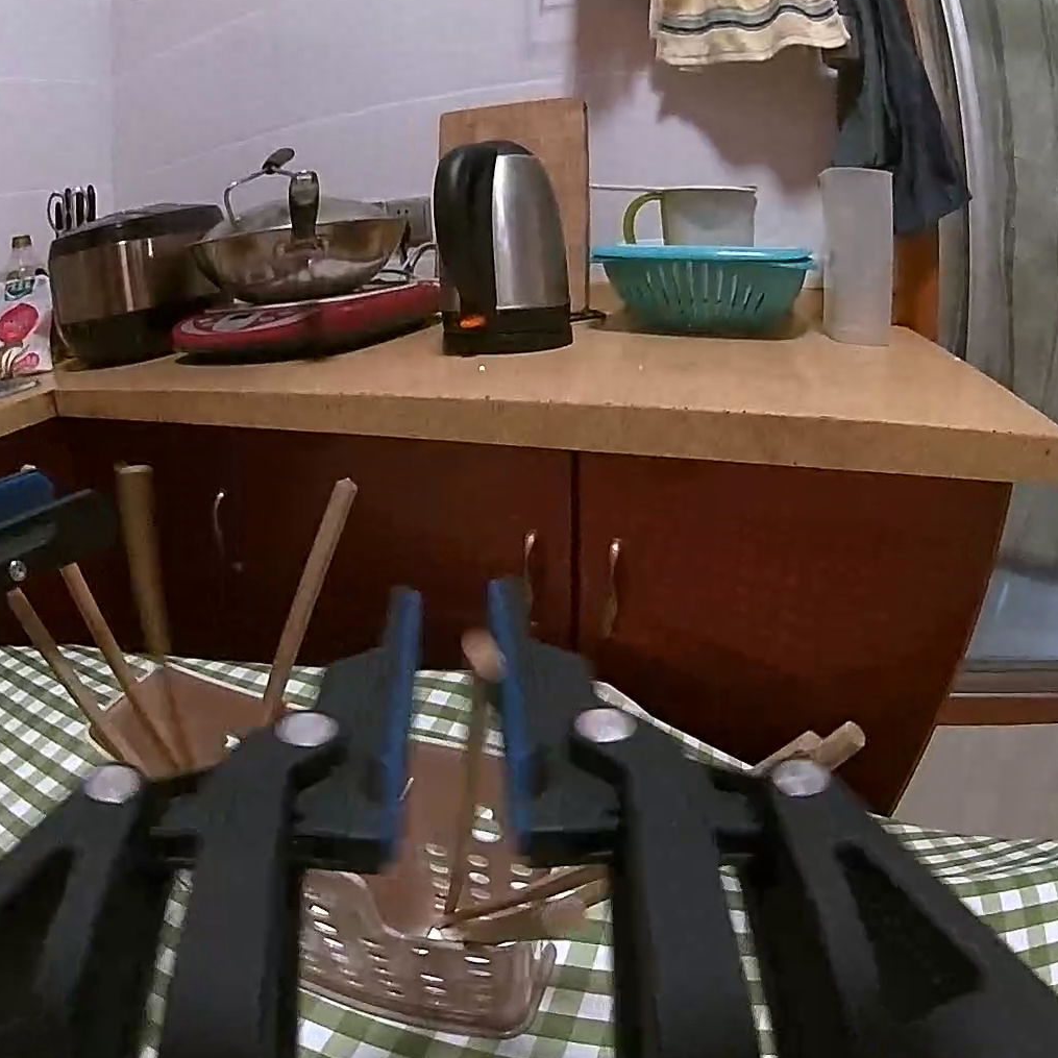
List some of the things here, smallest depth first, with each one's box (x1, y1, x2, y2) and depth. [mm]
1. wooden stick: [262, 477, 358, 725], 221 mm
2. clear plastic container: [819, 168, 893, 345], 603 mm
3. electric kettle: [433, 141, 572, 355], 641 mm
4. teal plastic basket: [592, 244, 813, 334], 690 mm
5. red induction cooker: [172, 279, 439, 361], 783 mm
6. wooden cutting board: [439, 97, 590, 311], 918 mm
7. clear plastic container: [1, 233, 46, 305], 978 mm

